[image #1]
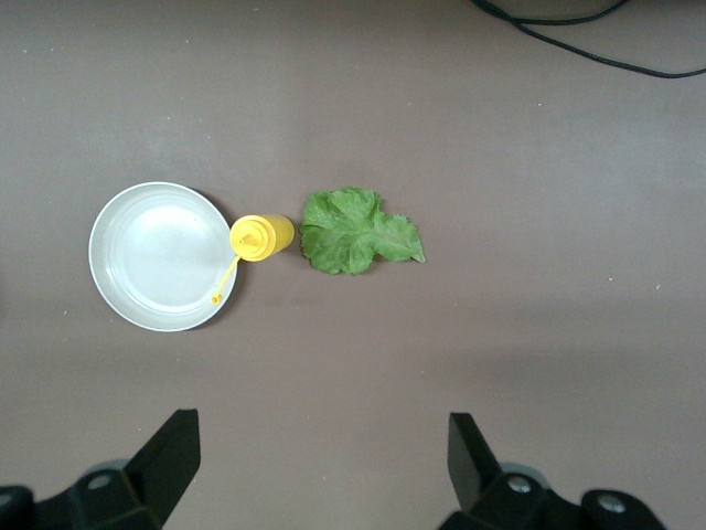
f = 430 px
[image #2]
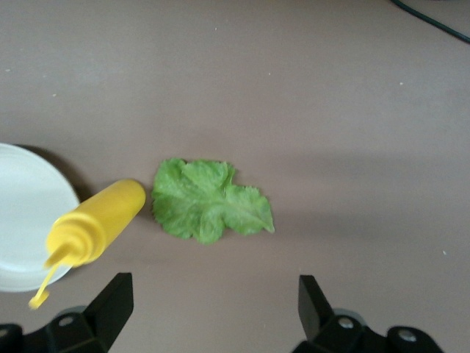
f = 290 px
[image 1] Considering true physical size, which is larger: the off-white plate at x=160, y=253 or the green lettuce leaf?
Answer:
The off-white plate.
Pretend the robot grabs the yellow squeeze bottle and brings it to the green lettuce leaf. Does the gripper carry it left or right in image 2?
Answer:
Right.
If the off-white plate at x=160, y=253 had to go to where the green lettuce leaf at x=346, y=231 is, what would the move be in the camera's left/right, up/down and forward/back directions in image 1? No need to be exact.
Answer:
Right 253 mm / up 27 mm / back 26 mm.
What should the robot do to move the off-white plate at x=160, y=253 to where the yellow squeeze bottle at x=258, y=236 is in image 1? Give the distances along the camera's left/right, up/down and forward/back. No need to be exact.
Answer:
Right 168 mm / up 11 mm / back 153 mm.
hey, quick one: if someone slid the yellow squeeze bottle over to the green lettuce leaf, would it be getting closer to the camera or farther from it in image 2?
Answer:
Farther.
